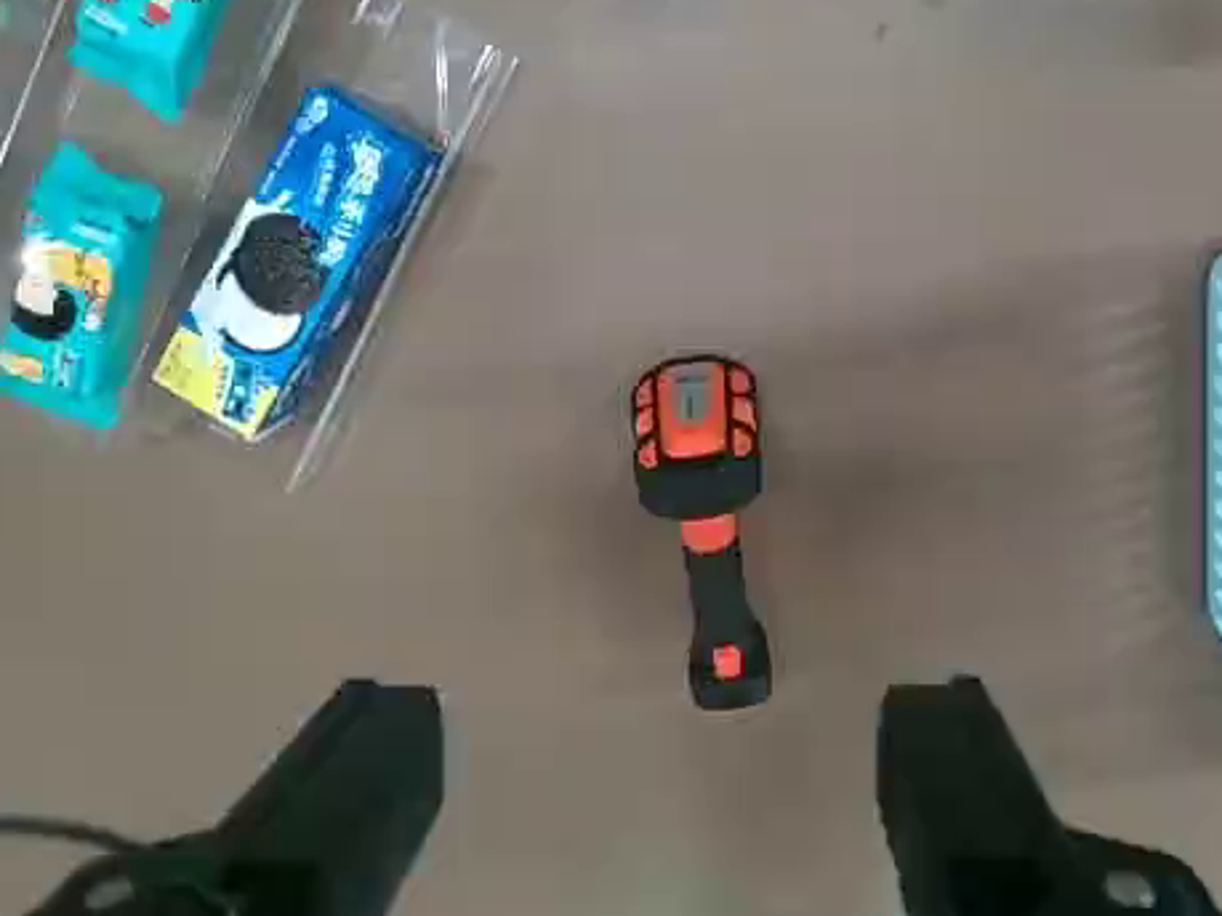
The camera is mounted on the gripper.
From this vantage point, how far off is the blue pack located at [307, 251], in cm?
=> 51.4 cm
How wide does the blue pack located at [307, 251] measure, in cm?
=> 7.4 cm
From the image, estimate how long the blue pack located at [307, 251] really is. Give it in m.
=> 0.181 m
